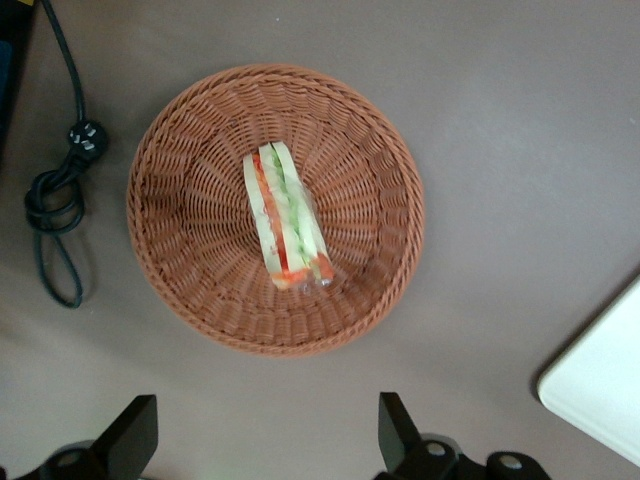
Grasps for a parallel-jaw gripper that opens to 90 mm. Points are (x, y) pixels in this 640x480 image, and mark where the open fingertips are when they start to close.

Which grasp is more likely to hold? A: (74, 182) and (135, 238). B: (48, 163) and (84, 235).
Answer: B

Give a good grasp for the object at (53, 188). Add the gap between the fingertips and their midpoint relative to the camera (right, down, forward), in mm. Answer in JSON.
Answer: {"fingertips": [[26, 171], [104, 193]], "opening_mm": 87, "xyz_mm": [-282, -68, 423]}

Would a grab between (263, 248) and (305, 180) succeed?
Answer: No

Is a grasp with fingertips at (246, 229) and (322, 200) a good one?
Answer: Yes

